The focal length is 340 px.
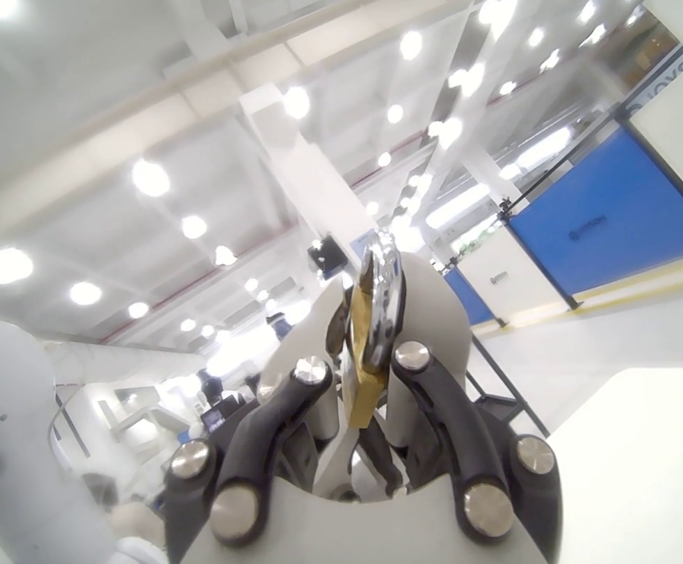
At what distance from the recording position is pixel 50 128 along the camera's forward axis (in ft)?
9.69

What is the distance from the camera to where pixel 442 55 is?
4.26m

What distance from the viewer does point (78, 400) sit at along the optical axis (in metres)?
5.01

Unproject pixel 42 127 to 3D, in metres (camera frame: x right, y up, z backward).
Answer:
(-2.555, 1.310, -2.913)

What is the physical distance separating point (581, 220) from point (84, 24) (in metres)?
4.05

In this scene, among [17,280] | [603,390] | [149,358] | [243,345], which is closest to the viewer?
[603,390]

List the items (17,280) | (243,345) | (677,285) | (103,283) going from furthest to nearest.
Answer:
1. (243,345)
2. (103,283)
3. (17,280)
4. (677,285)

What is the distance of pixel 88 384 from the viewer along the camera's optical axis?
5108 mm

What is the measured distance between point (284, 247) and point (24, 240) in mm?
3581

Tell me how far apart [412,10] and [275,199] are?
2985 millimetres

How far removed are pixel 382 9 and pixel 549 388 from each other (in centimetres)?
357.8

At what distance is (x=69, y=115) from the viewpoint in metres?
2.97

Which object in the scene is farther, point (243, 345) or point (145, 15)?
point (243, 345)

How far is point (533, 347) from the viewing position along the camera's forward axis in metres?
2.99

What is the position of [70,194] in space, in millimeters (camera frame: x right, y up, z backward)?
(-2142, 687, -2743)

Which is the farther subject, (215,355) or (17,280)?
(215,355)

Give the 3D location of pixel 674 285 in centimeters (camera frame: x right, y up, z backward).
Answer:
(220.3, -2.0, -194.8)

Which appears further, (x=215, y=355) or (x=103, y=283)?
(x=215, y=355)

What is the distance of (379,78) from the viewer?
4090 mm

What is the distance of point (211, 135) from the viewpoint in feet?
11.74

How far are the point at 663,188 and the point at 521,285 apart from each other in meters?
1.66

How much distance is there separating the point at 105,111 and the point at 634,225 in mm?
4177

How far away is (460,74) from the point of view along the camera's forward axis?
470.7 cm
